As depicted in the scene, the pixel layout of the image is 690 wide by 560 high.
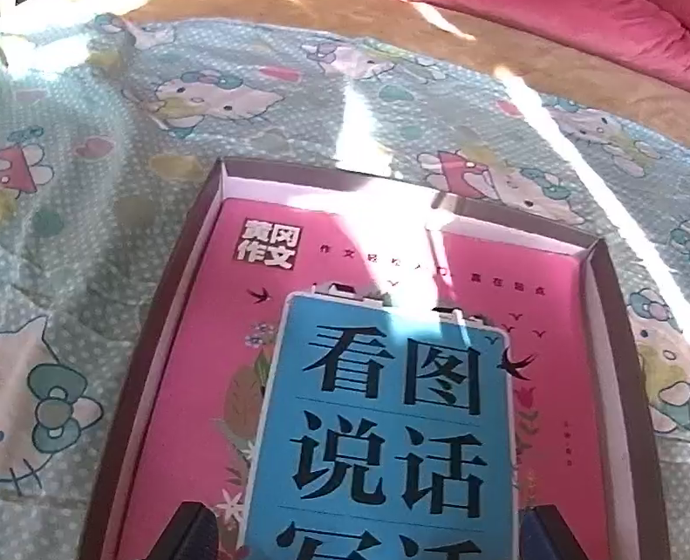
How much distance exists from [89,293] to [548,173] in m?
0.33

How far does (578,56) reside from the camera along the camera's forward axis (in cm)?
61.5

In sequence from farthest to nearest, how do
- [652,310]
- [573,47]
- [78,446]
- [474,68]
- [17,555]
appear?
[573,47], [474,68], [652,310], [78,446], [17,555]

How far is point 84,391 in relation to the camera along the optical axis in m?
0.21

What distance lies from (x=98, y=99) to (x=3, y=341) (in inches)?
7.67

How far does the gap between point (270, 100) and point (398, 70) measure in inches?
4.92

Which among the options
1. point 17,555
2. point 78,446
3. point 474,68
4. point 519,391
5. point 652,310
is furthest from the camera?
point 474,68

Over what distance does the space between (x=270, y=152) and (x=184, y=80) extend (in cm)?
12.0

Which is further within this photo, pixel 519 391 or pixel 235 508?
pixel 519 391

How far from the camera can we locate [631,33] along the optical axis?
0.61m

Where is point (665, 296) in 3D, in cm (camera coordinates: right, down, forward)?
(22.1, 0.4, 32.7)

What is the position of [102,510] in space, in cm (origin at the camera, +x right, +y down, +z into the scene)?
(-8.9, 7.9, 16.7)

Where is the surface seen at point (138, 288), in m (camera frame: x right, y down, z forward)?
(-0.102, 0.002, 0.254)

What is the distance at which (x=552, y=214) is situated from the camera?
13.97 inches

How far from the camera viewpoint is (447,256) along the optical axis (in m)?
0.29

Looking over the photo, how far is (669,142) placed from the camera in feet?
1.57

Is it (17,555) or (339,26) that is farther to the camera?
(339,26)

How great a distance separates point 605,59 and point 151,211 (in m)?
0.64

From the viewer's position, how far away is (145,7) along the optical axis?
0.50 metres

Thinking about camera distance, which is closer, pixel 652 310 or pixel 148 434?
pixel 148 434

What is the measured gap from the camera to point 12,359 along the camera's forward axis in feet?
0.70

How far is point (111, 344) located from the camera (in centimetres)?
23.2

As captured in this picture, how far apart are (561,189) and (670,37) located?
471mm
